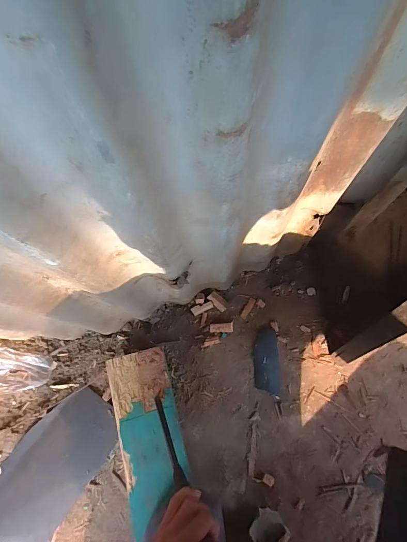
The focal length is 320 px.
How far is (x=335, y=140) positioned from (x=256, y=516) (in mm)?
545

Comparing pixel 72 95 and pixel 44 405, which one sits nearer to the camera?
pixel 72 95

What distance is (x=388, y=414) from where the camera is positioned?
553 millimetres

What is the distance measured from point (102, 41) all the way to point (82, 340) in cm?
55.4

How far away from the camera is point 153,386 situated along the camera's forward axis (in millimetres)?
506

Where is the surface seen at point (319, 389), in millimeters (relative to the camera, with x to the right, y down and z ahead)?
(206, 209, 563)

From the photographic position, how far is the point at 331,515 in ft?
1.655

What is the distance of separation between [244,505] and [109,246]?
46.7cm

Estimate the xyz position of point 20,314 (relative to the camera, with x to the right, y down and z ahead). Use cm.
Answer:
(-23.5, 5.6, 40.9)

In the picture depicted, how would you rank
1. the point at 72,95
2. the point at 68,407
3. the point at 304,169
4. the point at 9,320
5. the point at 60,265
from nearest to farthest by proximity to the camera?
the point at 72,95, the point at 60,265, the point at 304,169, the point at 9,320, the point at 68,407

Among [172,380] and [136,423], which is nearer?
[136,423]

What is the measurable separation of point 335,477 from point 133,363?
0.381m

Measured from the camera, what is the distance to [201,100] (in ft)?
0.570

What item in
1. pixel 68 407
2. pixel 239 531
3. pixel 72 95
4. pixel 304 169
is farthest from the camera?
pixel 68 407

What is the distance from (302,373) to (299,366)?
0.013 metres

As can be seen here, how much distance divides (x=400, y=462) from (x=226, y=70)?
0.334m

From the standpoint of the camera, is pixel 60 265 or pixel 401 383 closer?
pixel 60 265

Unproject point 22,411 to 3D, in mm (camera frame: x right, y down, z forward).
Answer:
(-312, 242, 551)

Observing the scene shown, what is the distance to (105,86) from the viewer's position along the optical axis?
135 millimetres

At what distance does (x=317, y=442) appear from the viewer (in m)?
0.536

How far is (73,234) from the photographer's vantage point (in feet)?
0.787

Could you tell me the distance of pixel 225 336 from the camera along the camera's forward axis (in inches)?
22.90

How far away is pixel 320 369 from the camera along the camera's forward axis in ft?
1.875
